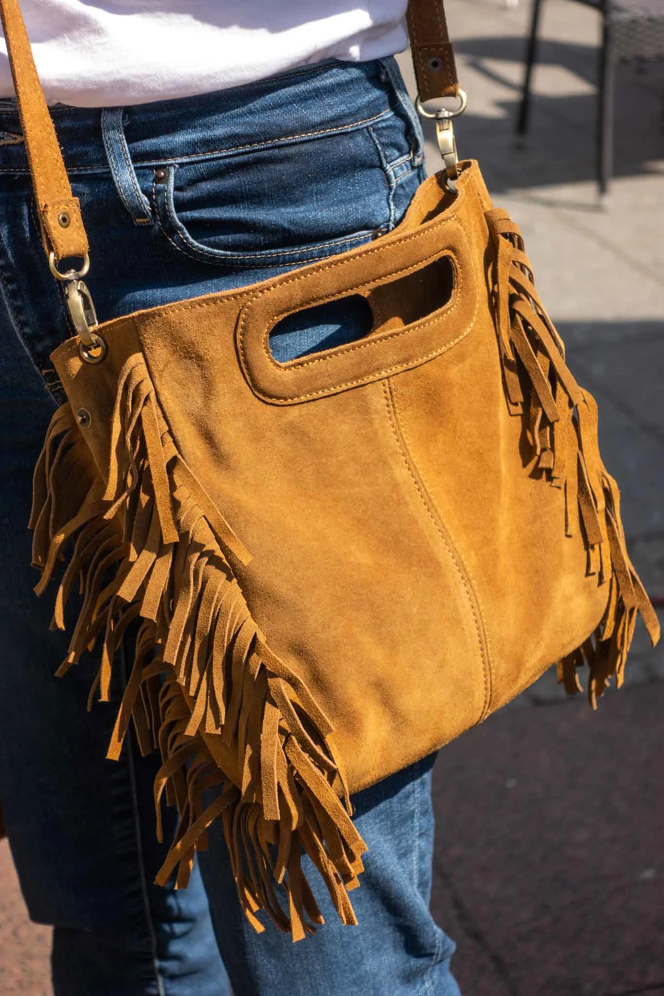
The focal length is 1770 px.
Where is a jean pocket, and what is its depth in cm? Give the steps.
Location: (285, 197)
Endpoints: (159, 223), (414, 161)
Apparent size = sqrt((414 - 159)^2 + (223 - 161)^2) = 262 px
Real size: about 13.8 cm
Distance = focal length * real size / apparent size = 1770 * 13.8 / 262 = 93.2 cm
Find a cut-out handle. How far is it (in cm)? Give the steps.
Location: (366, 284)
Endpoints: (244, 371), (473, 260)
Apparent size = sqrt((473 - 244)^2 + (371 - 260)^2) = 254 px
Real size: about 13.3 cm
Distance = focal length * real size / apparent size = 1770 * 13.3 / 254 = 92.7 cm
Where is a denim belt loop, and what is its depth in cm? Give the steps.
Location: (123, 167)
Endpoints: (105, 108), (141, 224)
Apparent size = sqrt((141 - 105)^2 + (224 - 108)^2) = 121 px
Real size: about 6.3 cm
Distance = focal length * real size / apparent size = 1770 * 6.3 / 121 = 92.2 cm
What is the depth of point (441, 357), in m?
0.95
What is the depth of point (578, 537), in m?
1.03
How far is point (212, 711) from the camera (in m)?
0.91
